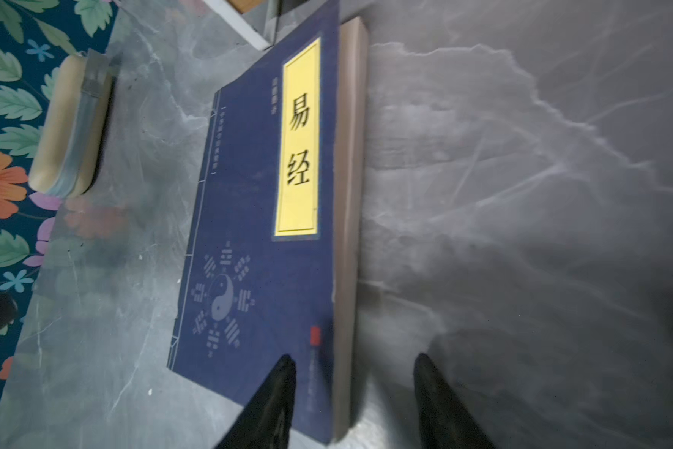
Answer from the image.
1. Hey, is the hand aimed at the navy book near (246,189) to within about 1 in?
no
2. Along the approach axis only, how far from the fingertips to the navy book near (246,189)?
8.4 cm ahead.
